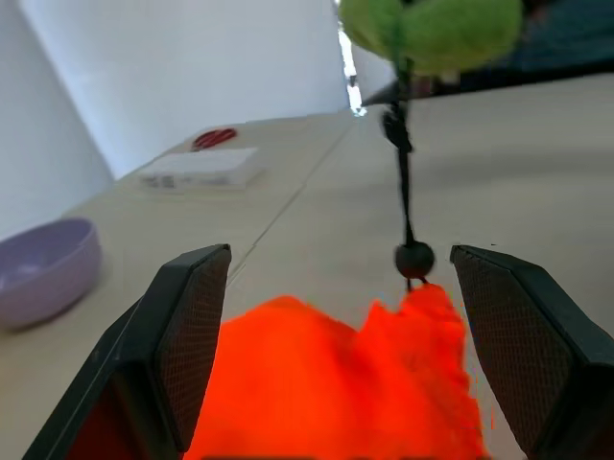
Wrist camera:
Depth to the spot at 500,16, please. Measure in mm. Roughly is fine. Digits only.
133
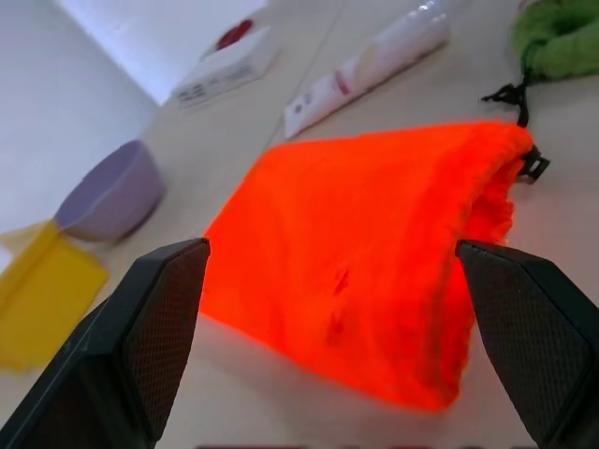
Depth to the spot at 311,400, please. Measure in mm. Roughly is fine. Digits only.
169
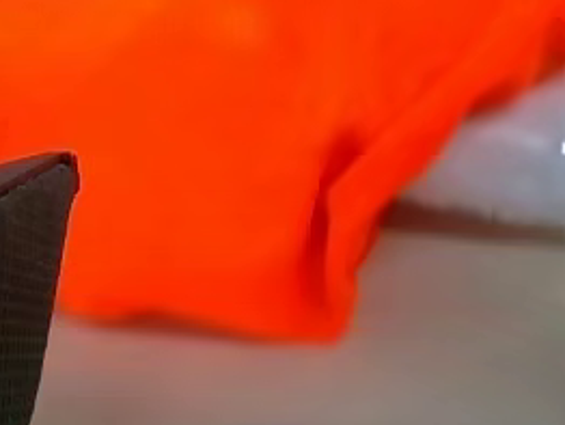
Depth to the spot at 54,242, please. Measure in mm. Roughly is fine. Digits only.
97
